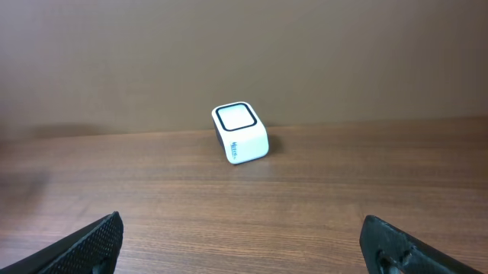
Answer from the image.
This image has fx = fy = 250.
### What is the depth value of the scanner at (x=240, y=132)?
Around 19.1 in.

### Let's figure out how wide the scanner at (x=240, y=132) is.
Around 3.7 in.

